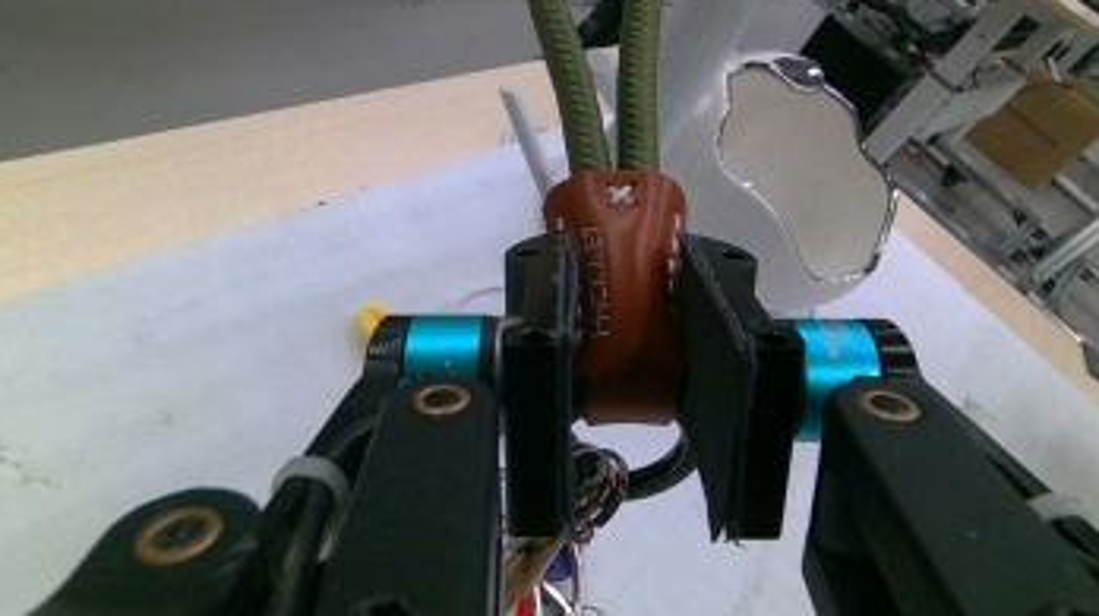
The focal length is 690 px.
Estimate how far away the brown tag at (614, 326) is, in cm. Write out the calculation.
True size ≈ 4.0 cm
Opposite edges: (614, 172), (614, 421)
Size in pixels = 421 - 172 = 249 px
Distance from the camera = focal length · true size / size in pixels = 690 · 4.0 / 249 = 11.1 cm
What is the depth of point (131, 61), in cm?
118.1
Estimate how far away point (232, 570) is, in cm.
5.1
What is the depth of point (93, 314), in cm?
23.2
